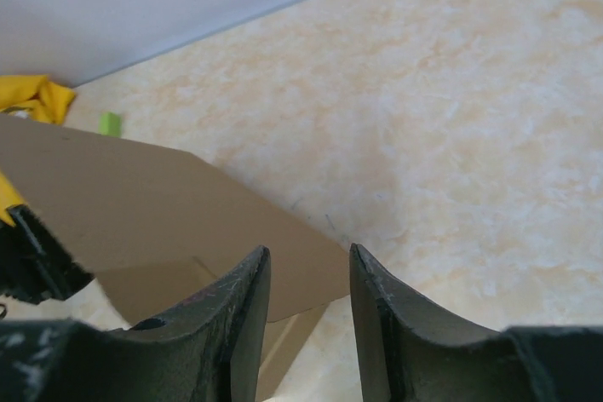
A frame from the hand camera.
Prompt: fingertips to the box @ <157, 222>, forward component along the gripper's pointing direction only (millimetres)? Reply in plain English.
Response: The forward offset of the box @ <157, 222> from the gripper's fingertips along the approach axis is 80 mm.

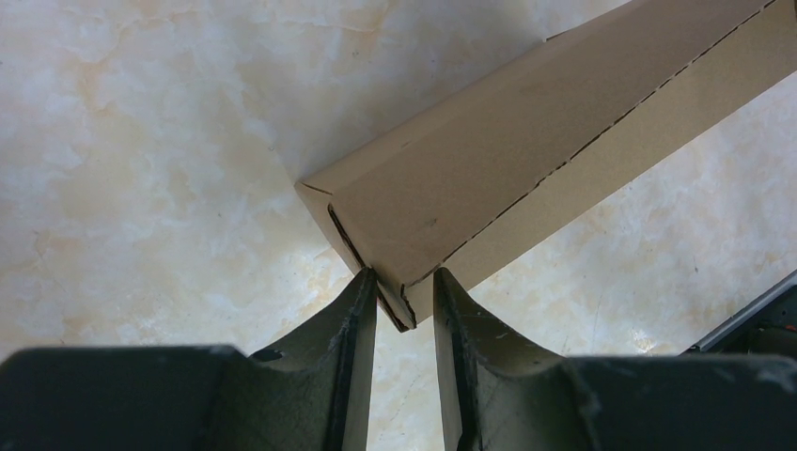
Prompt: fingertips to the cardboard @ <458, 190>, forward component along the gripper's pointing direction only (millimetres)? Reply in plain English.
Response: The forward offset of the cardboard @ <458, 190> from the gripper's fingertips along the approach axis is 32 mm.

